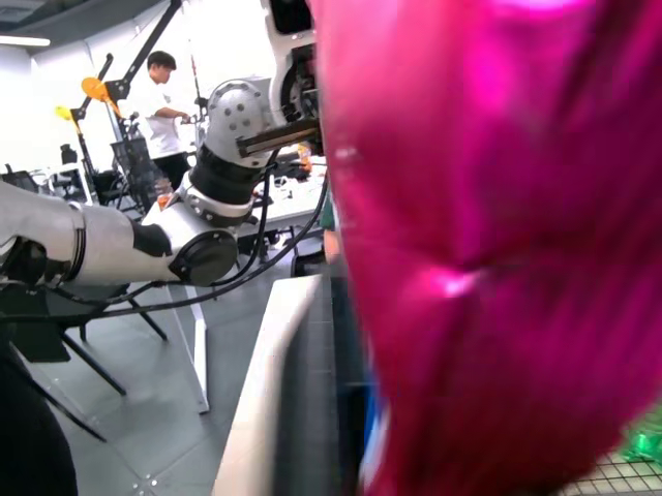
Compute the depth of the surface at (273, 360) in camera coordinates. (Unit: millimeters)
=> 522 millimeters
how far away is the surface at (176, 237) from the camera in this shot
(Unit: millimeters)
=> 391 millimeters
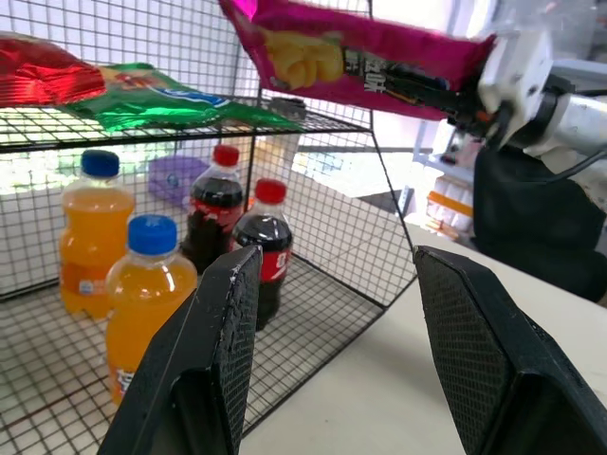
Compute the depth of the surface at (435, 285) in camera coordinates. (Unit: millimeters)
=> 90 millimeters
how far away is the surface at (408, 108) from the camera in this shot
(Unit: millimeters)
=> 312 millimeters
